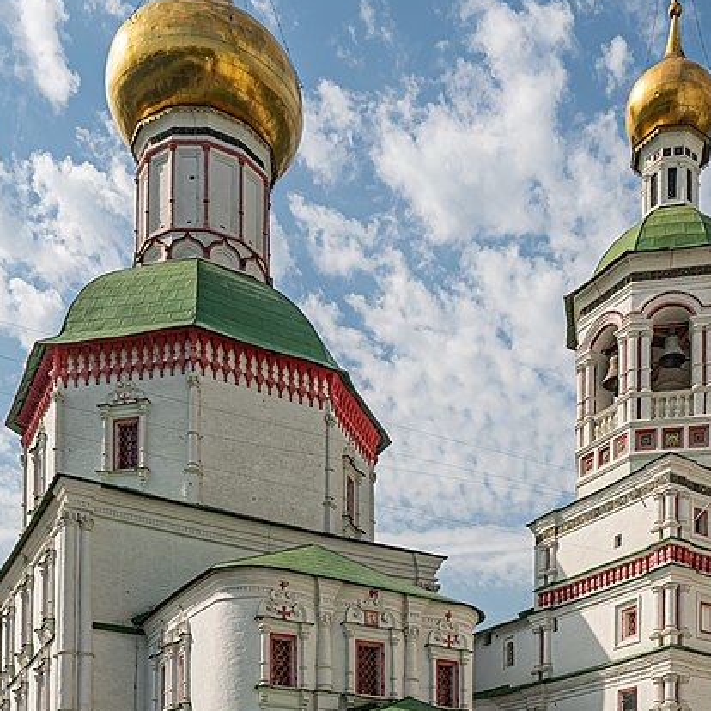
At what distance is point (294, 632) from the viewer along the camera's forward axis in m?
26.5

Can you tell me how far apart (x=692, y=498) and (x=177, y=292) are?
14.2 meters

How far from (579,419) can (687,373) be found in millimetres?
3177

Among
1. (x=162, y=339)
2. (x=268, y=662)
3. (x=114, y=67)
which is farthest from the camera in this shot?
(x=114, y=67)

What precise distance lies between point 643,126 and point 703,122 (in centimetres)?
175

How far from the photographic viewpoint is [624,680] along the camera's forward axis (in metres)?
31.0

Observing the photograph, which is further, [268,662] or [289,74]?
[289,74]

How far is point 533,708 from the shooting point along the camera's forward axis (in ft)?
112

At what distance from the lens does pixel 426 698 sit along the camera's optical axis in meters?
28.3

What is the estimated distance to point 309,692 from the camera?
26328 mm

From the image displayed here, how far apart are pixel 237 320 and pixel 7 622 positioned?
11.4m

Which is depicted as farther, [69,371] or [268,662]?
[69,371]

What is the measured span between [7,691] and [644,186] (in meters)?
23.1

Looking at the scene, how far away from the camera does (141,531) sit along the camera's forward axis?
30.8m

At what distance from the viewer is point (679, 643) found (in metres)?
29.8

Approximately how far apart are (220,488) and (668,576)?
11.3 metres

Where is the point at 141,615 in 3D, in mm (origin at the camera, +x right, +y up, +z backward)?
(-4976, -6064, -30128)

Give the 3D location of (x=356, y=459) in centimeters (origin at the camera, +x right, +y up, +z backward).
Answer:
(3, -301, -3722)

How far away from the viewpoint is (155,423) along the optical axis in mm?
32896

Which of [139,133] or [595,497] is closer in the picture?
[595,497]

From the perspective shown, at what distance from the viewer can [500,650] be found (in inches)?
1428

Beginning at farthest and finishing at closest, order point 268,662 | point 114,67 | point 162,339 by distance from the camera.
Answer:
1. point 114,67
2. point 162,339
3. point 268,662

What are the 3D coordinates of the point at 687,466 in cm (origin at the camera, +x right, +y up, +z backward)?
(811, -271, -3115)
